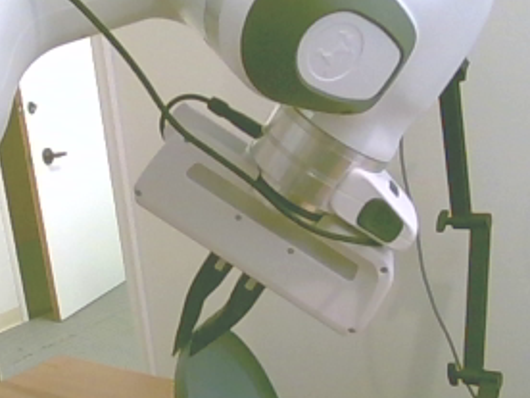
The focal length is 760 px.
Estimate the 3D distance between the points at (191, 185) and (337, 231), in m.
0.11
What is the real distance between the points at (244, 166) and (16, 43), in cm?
18.8
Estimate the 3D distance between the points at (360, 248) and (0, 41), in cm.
27.9
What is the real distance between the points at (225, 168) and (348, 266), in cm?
11.3
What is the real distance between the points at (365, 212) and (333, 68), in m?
0.12
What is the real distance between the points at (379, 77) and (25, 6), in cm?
20.7
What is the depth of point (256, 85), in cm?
43.0
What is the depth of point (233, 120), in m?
0.54
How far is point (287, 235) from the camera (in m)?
0.54
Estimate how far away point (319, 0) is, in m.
0.39
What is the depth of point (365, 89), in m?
0.43
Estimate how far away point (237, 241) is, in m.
0.55
